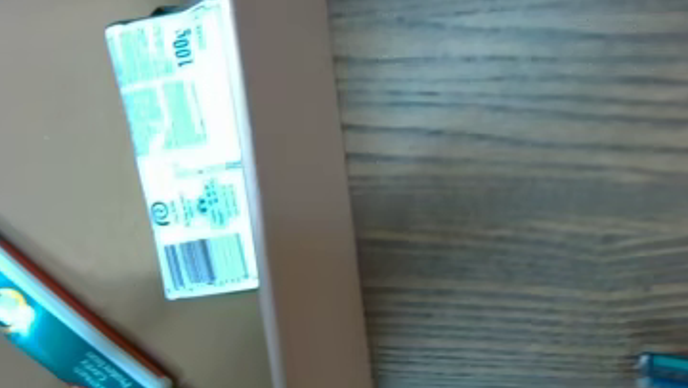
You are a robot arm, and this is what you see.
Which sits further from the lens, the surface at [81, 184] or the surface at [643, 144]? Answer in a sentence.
Of the surface at [643, 144] and the surface at [81, 184], the more remote from the camera is the surface at [81, 184].
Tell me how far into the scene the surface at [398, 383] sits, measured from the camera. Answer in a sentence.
The picture puts the surface at [398, 383] at a depth of 21.7 cm.
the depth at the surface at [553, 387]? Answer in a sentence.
Seen from the camera, the surface at [553, 387] lies at a depth of 20.8 cm.
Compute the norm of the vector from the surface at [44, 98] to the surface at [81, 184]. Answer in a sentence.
The straight-line distance between the surface at [44, 98] and the surface at [81, 184] is 3.2 cm.
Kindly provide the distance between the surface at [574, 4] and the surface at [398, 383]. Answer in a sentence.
The distance from the surface at [574, 4] to the surface at [398, 383] is 14.2 cm.
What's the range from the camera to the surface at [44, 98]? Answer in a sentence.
The estimated depth of the surface at [44, 98] from the camera is 22.9 cm.
